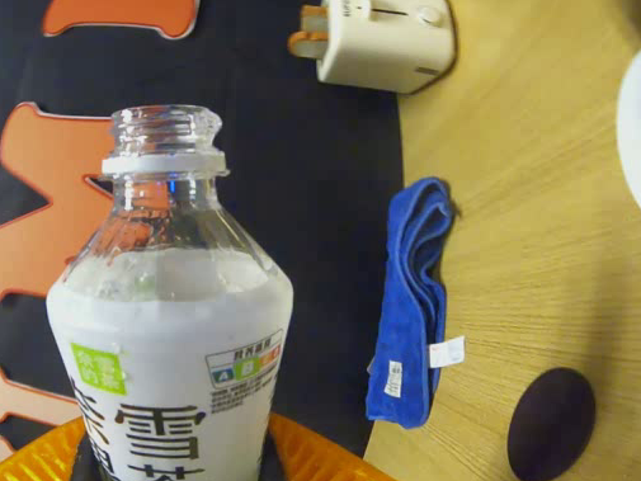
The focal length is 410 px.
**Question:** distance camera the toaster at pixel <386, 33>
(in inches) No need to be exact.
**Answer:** 16 in.

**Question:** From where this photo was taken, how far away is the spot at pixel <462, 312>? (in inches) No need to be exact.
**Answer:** 15 in.

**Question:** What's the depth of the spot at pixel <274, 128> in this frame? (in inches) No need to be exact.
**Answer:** 23 in.

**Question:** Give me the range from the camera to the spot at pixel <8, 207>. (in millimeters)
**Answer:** 489 mm.

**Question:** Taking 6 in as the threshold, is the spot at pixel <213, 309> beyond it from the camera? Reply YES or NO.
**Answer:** NO.

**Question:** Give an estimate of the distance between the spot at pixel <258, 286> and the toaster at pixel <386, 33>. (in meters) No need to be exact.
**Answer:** 0.44 m.

